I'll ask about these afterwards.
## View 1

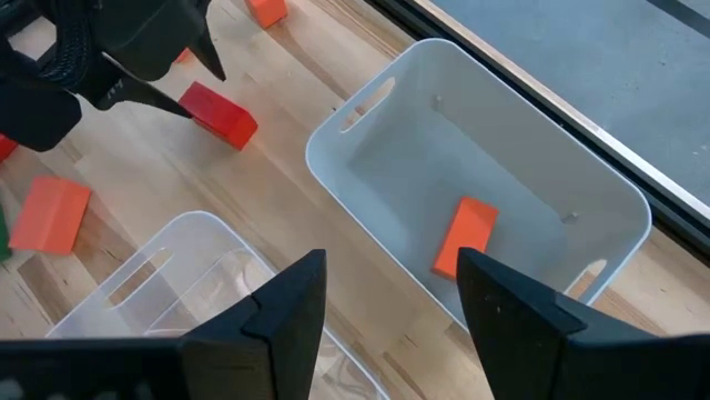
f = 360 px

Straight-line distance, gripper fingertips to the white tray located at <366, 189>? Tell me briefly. The distance separating the white tray located at <366, 189> from the fingertips is 20.6 cm.
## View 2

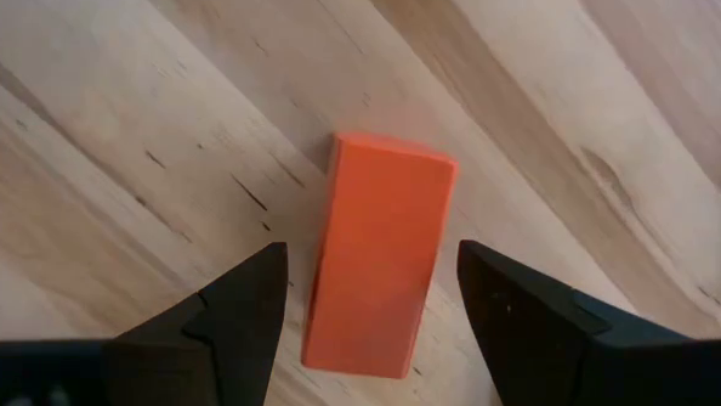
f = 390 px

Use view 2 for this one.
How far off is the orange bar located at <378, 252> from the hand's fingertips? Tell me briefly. The distance separating the orange bar located at <378, 252> from the fingertips is 1.6 cm.
